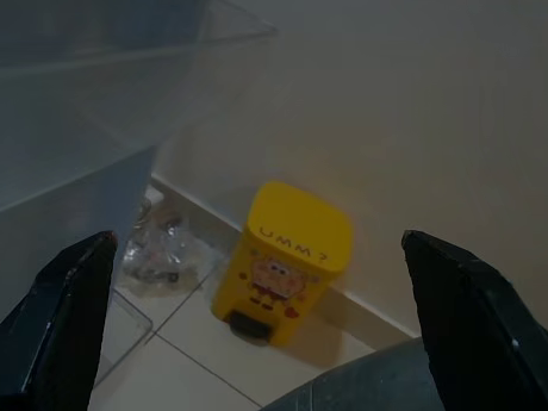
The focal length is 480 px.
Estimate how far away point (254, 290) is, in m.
1.015
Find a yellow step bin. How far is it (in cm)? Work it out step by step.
Position in the image: (281, 262)
Endpoints: (236, 247), (331, 286)
Span in pixels = √((331 - 236)² + (286 - 247)²) = 103 px
True span ≈ 20.5 cm
Distance from the camera = focal length × true span / span in pixels = 480 × 20.5 / 103 = 95.5 cm
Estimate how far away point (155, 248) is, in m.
1.086
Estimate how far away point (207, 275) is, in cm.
118.1
